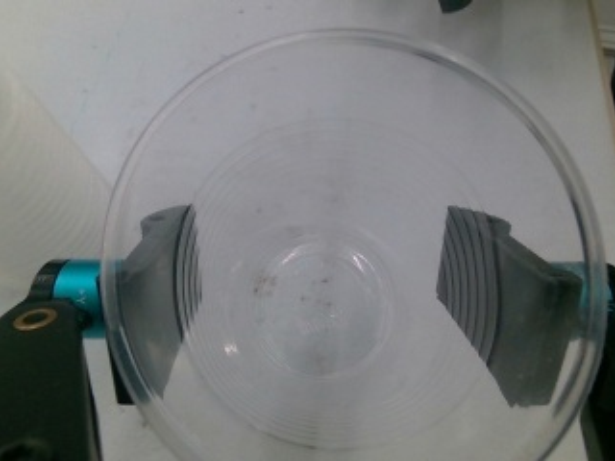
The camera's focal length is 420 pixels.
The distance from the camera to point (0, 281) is 18.0 cm.
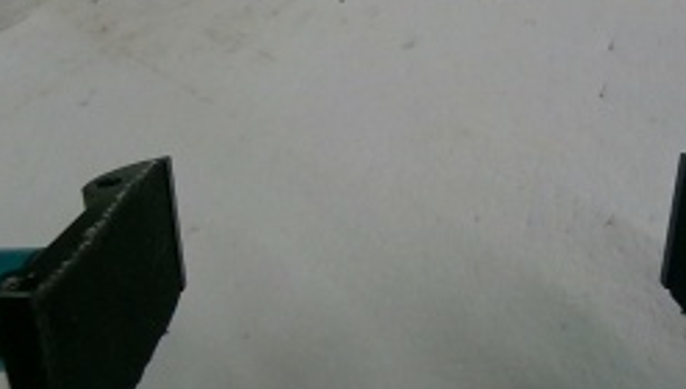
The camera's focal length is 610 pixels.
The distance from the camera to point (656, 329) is 11.2 cm.
